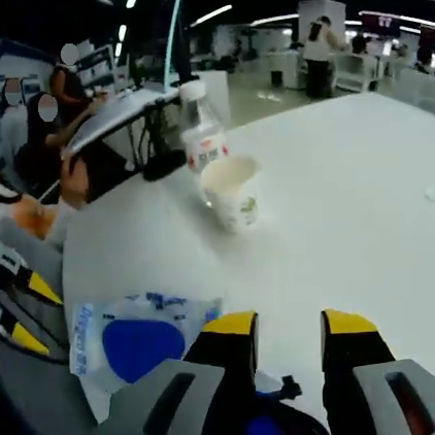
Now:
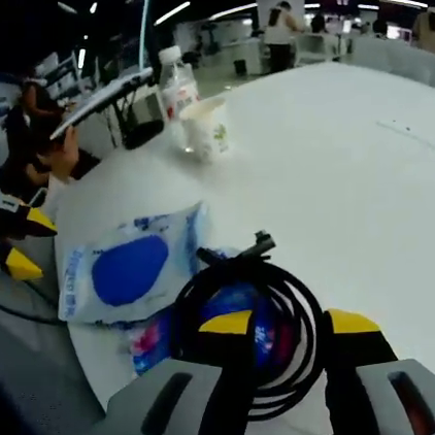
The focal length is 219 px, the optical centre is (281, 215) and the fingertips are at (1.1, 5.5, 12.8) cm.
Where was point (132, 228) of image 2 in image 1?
[145, 300]
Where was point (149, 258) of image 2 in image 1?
[164, 346]
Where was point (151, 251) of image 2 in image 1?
[165, 338]
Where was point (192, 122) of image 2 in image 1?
[215, 195]
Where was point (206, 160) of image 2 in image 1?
[230, 230]
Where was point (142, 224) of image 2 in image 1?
[156, 300]
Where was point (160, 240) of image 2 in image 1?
[176, 331]
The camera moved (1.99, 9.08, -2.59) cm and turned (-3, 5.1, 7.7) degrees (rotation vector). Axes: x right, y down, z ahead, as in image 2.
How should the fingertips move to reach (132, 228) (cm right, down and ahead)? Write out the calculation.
Same point in image 1: (145, 300)
Lens distortion: too large to triangulate
Depth ~ 21.6 cm
Right of the camera ~ -17.7 cm
Down from the camera ~ 1.6 cm
Offset = (right, down, depth) - fingertips = (-17.7, 1.6, 21.6) - (1.1, 5.5, 12.8) = (-18.8, -3.9, 8.8) cm
Between the fingers? no
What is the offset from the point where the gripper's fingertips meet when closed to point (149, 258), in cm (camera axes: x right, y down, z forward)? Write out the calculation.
Same point in image 1: (164, 346)
Lens distortion: too large to triangulate
Depth ~ 18.1 cm
Right of the camera ~ -12.7 cm
Down from the camera ~ 4.2 cm
Offset = (right, down, depth) - fingertips = (-12.7, 4.2, 18.1) - (1.1, 5.5, 12.8) = (-13.8, -1.3, 5.3) cm
Between the fingers? no
